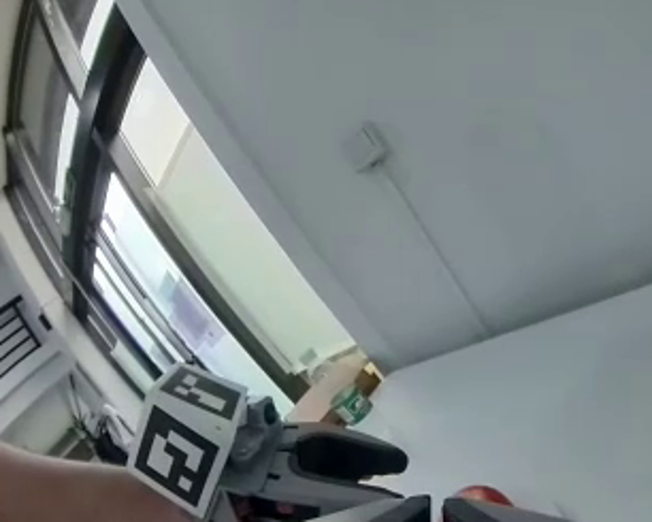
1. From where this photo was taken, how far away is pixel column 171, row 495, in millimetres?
180mm
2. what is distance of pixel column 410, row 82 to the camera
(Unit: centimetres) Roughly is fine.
62cm
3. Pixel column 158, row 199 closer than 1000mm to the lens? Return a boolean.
false
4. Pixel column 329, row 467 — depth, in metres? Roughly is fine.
0.25m
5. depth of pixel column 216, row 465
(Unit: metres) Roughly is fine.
0.18m
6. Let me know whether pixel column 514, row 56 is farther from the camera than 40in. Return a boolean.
false
